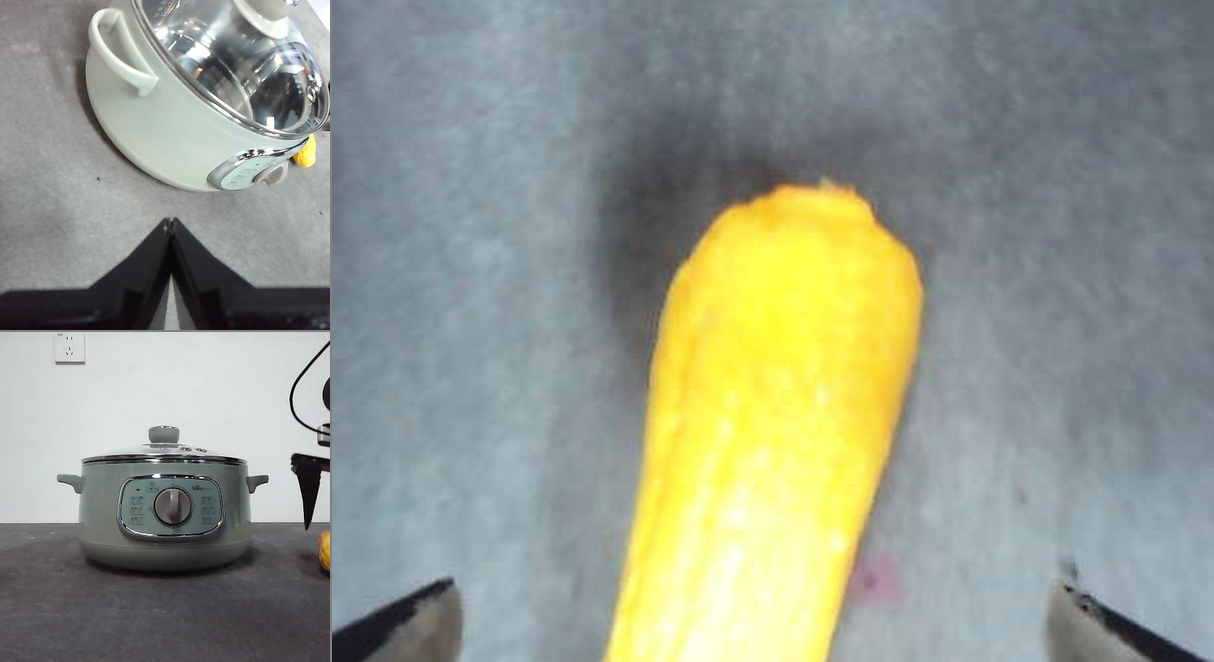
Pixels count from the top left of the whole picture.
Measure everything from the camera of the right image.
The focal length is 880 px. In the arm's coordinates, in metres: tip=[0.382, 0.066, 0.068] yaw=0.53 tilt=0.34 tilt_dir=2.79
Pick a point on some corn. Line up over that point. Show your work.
Corn: at (774, 457)
Where the gripper would land: (797, 611)
Error right in the image ≈ -0.004 m
Error up in the image ≈ 0.025 m
Image right, in the arm's axes = (cos(yaw), sin(yaw)) = (cos(0.53), sin(0.53)) = (0.863, 0.506)
Image up, in the arm's axes = (-sin(yaw), cos(yaw)) = (-0.506, 0.863)
Move = error right · image right + error up · image up = -0.004 · (0.863, 0.506) + 0.025 · (-0.506, 0.863) = (-0.016, 0.020) m
Goal = tip + move = (0.382, 0.066) + (-0.016, 0.020) = (0.366, 0.086) m
Length of the move = √((-0.016)² + 0.020²) = 0.026 m
Lined up before the move (within 0.02 m)? 0.026 ≥ 0.02, so no
